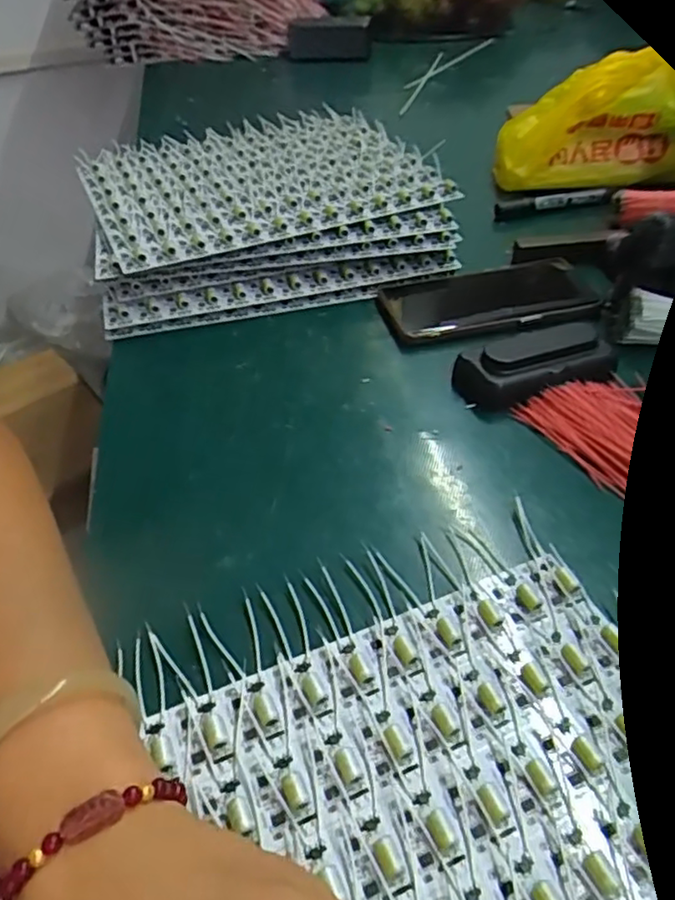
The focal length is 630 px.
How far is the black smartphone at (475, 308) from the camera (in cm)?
50.4
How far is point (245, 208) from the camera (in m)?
0.570
